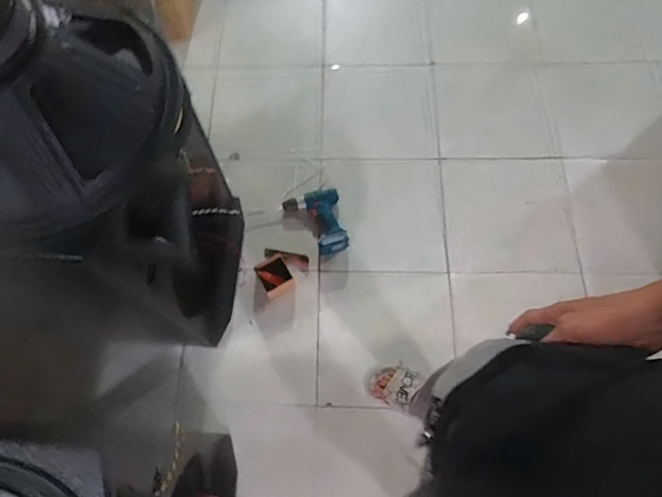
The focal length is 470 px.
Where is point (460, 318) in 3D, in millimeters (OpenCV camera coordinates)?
(380, 206, 1393)

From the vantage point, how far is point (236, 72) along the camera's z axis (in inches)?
63.67

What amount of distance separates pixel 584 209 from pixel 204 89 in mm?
1406

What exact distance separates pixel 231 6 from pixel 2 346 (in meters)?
1.482

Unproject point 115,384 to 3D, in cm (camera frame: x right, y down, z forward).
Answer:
(-60.2, 37.8, 127.7)

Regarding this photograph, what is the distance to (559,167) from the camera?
159.4 cm

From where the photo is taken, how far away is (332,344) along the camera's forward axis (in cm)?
136.9

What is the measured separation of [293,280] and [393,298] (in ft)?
1.001

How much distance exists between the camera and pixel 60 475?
542 millimetres

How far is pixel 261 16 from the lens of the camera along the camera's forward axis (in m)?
1.871

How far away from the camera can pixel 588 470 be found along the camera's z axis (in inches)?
14.93

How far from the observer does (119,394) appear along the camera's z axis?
1.274 meters

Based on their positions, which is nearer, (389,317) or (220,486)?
(220,486)

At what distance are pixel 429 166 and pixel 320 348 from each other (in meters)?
0.674

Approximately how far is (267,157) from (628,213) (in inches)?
48.15

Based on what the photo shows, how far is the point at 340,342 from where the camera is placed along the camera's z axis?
4.490 feet

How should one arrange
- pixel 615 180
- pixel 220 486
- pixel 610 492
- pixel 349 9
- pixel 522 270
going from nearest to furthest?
pixel 610 492, pixel 220 486, pixel 522 270, pixel 615 180, pixel 349 9

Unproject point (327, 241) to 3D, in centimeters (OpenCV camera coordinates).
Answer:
(-1.1, -2.0, 138.8)

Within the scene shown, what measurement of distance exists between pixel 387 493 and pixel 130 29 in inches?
46.52

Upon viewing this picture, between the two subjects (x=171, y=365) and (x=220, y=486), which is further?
(x=171, y=365)

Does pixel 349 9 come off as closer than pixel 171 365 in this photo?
No

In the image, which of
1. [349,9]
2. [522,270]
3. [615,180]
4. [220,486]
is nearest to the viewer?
[220,486]

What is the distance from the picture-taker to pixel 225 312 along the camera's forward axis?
1352 mm
